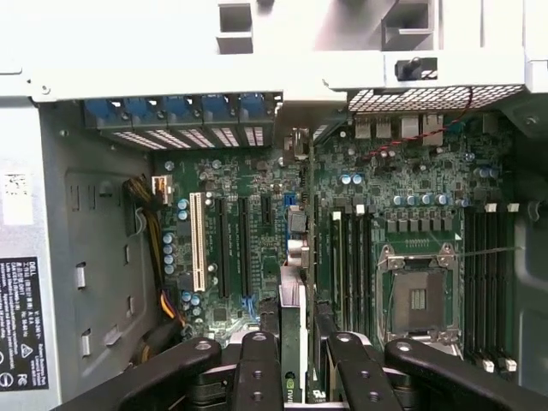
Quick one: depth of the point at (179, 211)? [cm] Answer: 29.7 cm.
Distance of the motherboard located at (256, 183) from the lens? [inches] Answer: 11.9 in.
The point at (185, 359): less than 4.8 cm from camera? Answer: Nope.
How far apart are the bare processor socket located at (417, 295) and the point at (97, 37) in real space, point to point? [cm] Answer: 37.9 cm.
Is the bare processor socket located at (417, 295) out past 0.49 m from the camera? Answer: Nope.
